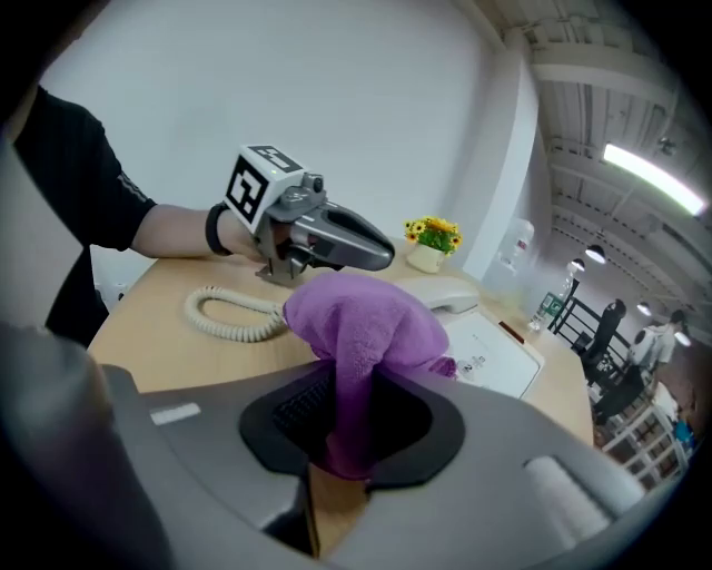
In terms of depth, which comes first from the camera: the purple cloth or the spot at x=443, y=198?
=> The purple cloth is nearer the lens.
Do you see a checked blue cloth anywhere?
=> no
